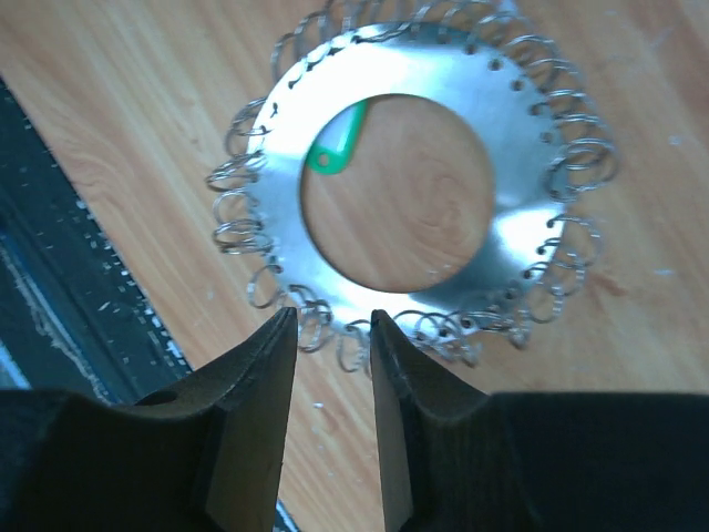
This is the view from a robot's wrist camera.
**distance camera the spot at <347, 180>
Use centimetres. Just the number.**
19.6

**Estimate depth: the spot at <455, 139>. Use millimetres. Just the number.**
180

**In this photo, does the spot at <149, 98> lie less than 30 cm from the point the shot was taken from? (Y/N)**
Y

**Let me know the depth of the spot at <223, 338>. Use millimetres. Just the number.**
235

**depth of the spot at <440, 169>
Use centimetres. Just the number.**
18.4

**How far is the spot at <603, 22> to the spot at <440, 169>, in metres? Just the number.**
0.078

